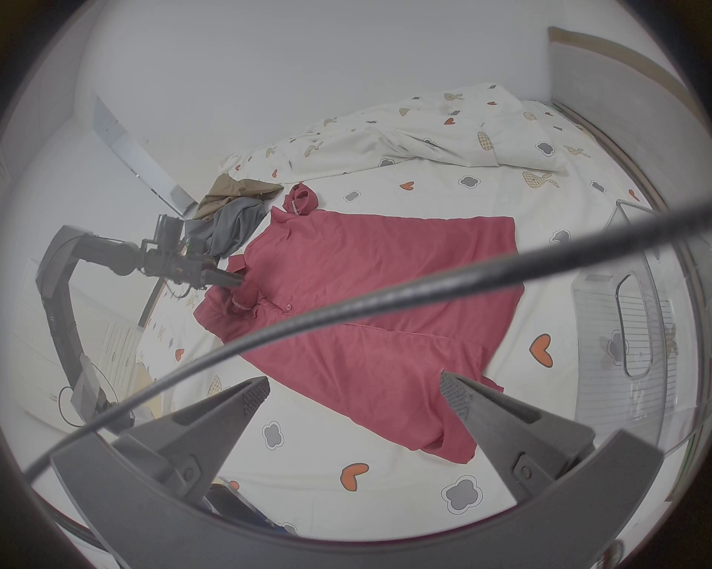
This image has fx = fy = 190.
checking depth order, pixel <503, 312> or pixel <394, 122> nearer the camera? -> pixel <503, 312>
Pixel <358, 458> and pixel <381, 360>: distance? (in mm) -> 132mm
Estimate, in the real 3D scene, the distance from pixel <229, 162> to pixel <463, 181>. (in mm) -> 1427mm
